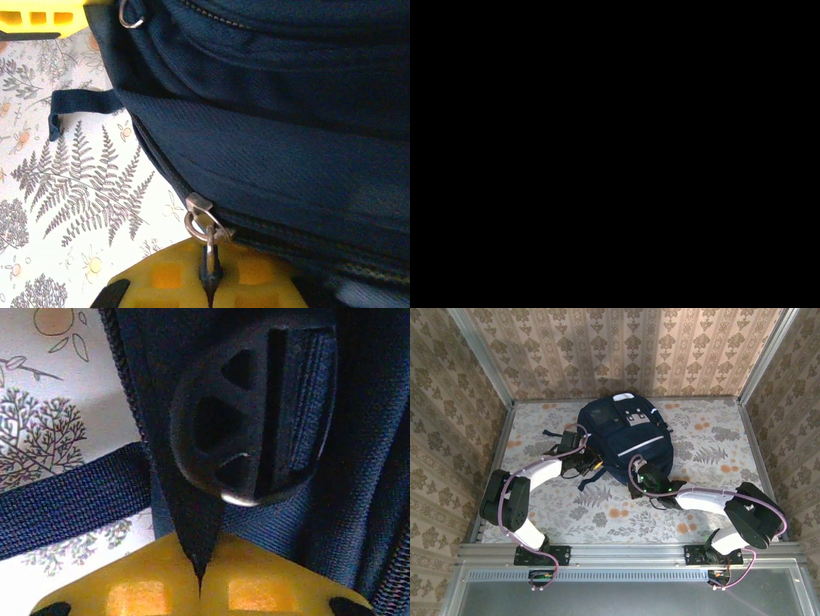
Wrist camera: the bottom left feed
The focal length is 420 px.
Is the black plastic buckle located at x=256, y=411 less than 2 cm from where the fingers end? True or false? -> False.
